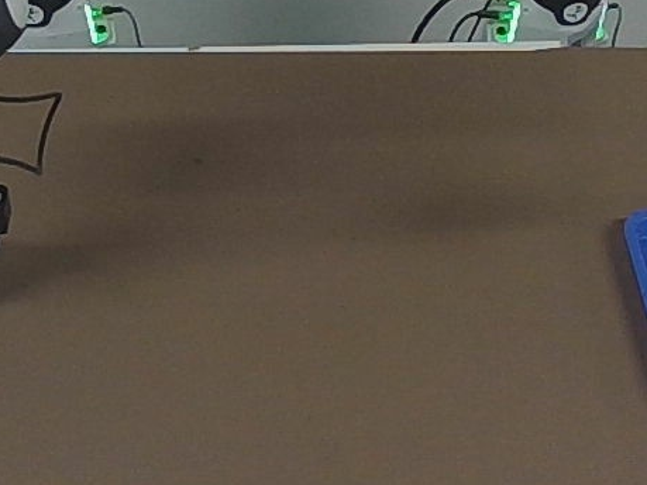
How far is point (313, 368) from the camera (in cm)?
96.1
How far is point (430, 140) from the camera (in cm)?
115.6
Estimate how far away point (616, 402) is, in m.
0.94
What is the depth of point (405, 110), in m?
1.18
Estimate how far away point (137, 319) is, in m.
0.99
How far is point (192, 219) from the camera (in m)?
1.07
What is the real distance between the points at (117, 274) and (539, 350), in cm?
49.6
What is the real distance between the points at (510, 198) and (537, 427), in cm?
30.7
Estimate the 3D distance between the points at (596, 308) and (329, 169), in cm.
37.1
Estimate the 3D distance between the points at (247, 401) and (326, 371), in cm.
9.4
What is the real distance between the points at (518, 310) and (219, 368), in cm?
35.1
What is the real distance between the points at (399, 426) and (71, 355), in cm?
37.0
